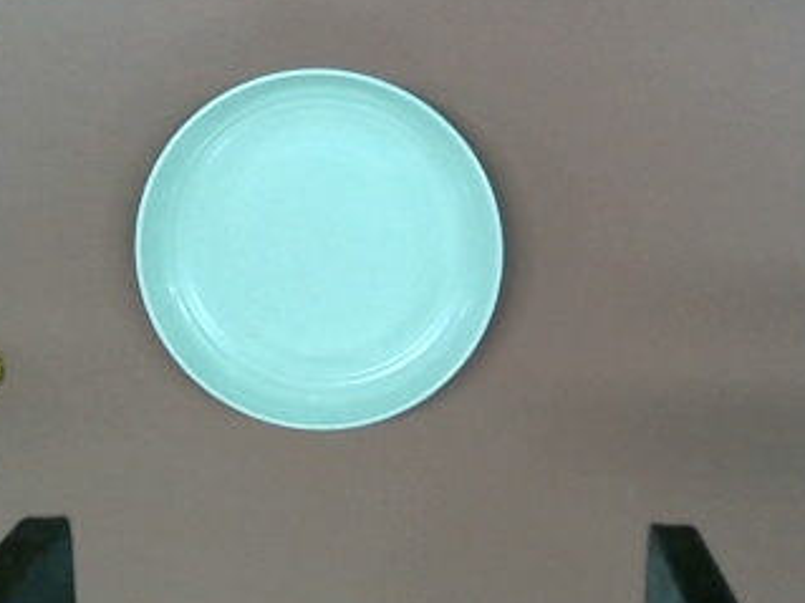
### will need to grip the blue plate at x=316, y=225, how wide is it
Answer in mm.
About 197mm, judging by the image.

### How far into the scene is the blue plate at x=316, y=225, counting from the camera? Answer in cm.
The depth is 54.6cm.

